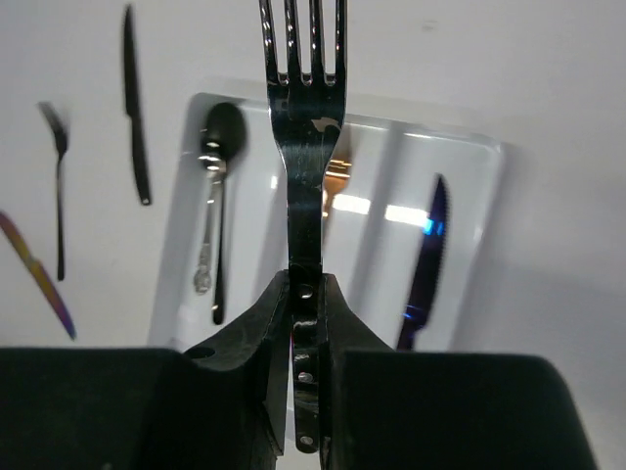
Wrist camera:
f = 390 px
Which is further off, the point at (296, 88) or the point at (523, 270)?
(A) the point at (523, 270)
(B) the point at (296, 88)

A

how about the point at (206, 246), is it farther than 900 millimeters from the camera
(A) No
(B) Yes

A

Distance of the point at (608, 65) from the lens?
(A) 59 millimeters
(B) 155 millimeters
(C) 251 millimeters
(D) 96 millimeters

C

From this vantage point, how far off is the point at (559, 164)?
(A) 64 millimeters
(B) 130 millimeters
(C) 263 millimeters
(D) 32 millimeters

C

What's the depth to the point at (505, 81)?
(A) 275 millimeters
(B) 86 millimeters
(C) 154 millimeters

A

Not the pixel distance, the real one: how far is the point at (206, 246) from the point at (296, 88)?
(A) 134 millimeters
(B) 197 millimeters
(C) 288 millimeters
(D) 92 millimeters

C

